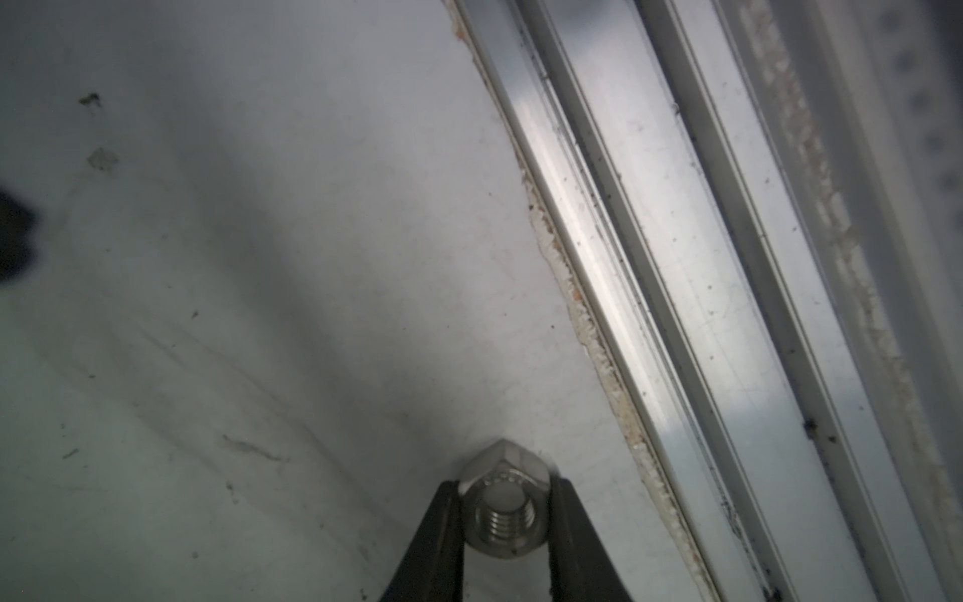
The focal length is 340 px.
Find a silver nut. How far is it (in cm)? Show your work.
Position in the image: (503, 483)
Opposite edges: (461, 496), (547, 501)
Size in pixels = sqrt((547 - 461)^2 + (501 - 496)^2) = 86 px
Physical size ≈ 2.2 cm
Depth = focal length * physical size / size in pixels = 340 * 2.2 / 86 = 8.7 cm
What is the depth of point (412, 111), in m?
0.085
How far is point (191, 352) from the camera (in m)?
0.090
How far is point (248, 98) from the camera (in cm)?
8.4
